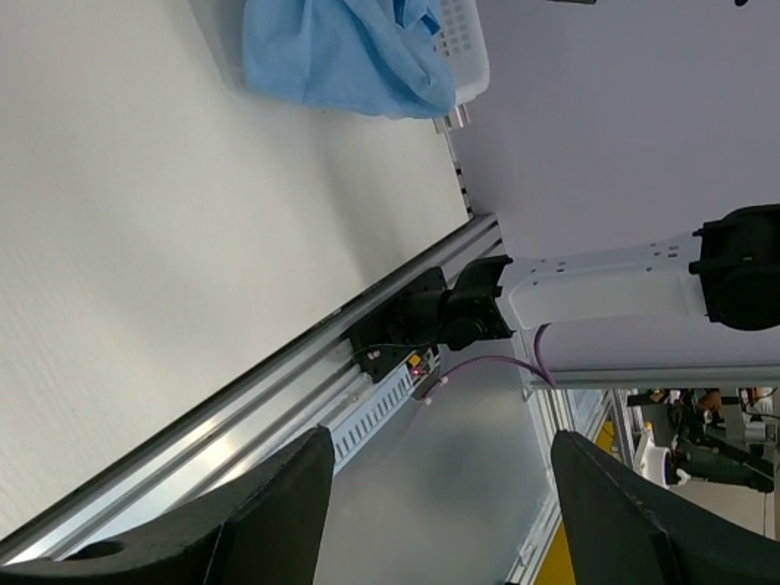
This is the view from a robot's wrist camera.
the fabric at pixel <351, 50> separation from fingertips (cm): 42.1
